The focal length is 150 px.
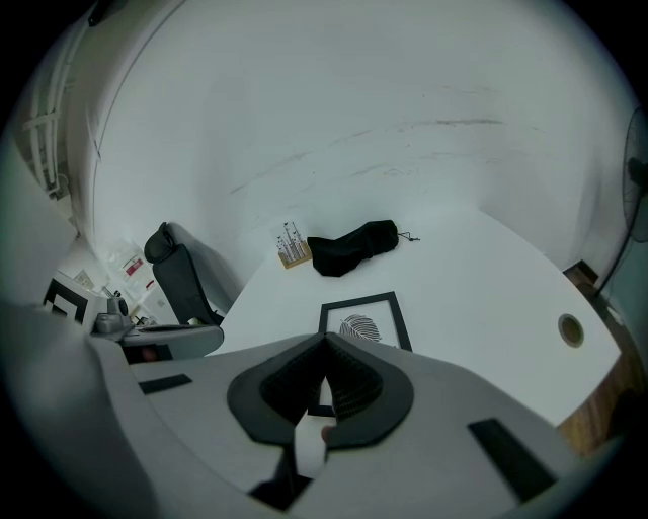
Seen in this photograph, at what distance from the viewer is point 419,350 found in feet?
0.626

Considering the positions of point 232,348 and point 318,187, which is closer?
point 232,348

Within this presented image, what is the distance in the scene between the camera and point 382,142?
373 millimetres

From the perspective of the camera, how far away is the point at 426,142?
1.131 ft

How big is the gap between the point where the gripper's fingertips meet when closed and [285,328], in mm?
253

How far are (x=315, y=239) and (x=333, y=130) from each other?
0.349 metres

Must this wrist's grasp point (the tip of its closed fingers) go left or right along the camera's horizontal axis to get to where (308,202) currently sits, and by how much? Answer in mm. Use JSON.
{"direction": "left", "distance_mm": 49}

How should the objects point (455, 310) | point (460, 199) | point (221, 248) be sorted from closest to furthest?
point (455, 310)
point (460, 199)
point (221, 248)

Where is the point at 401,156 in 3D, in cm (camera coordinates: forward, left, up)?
(38.5, -23.1, 29.7)

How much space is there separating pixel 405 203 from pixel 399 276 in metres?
0.273

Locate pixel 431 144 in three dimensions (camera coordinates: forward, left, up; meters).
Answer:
(0.344, -0.323, 0.335)

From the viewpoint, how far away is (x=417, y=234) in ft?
1.381

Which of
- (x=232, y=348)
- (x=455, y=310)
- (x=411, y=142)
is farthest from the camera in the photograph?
(x=411, y=142)

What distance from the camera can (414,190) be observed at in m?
0.430

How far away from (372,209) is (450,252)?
271 millimetres

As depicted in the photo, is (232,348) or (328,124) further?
(328,124)

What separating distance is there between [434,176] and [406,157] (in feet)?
0.375

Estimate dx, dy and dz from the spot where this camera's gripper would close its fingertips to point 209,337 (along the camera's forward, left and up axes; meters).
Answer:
(0.014, 0.108, -0.028)

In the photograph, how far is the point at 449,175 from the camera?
0.381 meters

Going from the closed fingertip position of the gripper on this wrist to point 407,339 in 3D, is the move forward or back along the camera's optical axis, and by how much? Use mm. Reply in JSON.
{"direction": "forward", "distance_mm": 101}

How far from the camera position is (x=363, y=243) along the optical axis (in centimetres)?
40.1

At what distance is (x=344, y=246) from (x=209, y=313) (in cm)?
82.4

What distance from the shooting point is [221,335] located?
13.8 centimetres

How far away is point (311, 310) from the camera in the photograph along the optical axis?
0.339 m

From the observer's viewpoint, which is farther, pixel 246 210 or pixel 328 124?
pixel 246 210

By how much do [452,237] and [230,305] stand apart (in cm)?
122.6

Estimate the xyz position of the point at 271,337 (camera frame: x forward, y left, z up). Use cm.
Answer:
(31.0, 11.8, -18.3)
